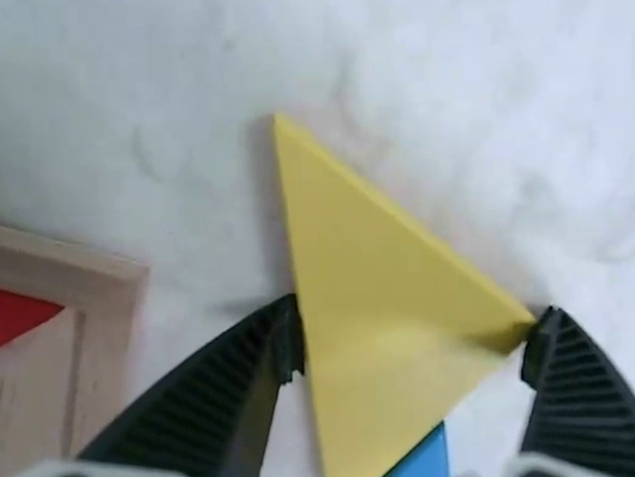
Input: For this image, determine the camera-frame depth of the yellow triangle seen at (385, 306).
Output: Maybe 4.6 in.
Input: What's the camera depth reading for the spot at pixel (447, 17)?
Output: 3.8 in or so.
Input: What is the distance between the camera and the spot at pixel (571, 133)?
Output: The spot at pixel (571, 133) sits about 4.0 in away.
